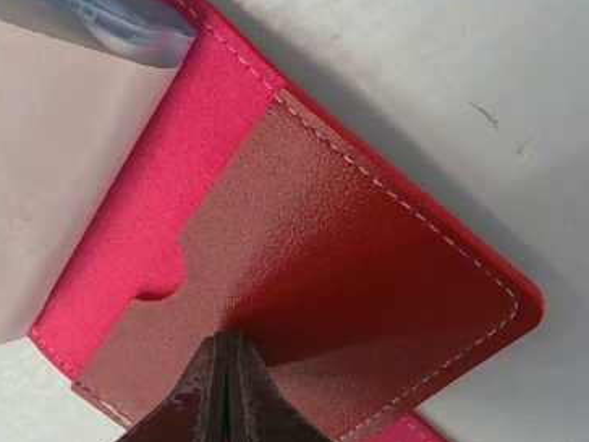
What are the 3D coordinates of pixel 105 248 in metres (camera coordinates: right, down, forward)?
(-0.041, 0.006, 0.150)

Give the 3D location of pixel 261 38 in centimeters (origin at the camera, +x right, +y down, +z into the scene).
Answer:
(-0.6, -3.1, 12.1)

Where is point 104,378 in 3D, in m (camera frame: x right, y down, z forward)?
(-0.048, 0.039, 0.170)

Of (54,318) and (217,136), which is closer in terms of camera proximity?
(217,136)

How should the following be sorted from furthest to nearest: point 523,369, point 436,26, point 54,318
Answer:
point 54,318 > point 523,369 > point 436,26

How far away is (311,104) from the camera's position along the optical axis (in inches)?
4.78

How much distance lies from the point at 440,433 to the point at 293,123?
72 mm

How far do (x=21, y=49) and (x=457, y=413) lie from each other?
0.347ft

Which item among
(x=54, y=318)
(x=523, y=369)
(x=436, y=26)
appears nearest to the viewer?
(x=436, y=26)

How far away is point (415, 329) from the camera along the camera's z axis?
0.429 ft

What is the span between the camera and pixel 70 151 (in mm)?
125

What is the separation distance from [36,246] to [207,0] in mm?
61

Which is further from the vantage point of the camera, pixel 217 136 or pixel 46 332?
pixel 46 332

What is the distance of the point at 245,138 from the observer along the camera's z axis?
0.127 m

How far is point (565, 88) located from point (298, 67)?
4.2cm

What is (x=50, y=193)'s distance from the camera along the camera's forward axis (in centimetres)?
13.1

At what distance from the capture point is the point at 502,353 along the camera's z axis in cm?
13.2

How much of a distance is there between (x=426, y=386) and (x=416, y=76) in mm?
59

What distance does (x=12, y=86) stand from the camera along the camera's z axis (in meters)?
0.112

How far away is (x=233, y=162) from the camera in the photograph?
0.425 feet

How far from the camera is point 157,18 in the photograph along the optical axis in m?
0.118

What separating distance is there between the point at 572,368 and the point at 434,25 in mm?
65
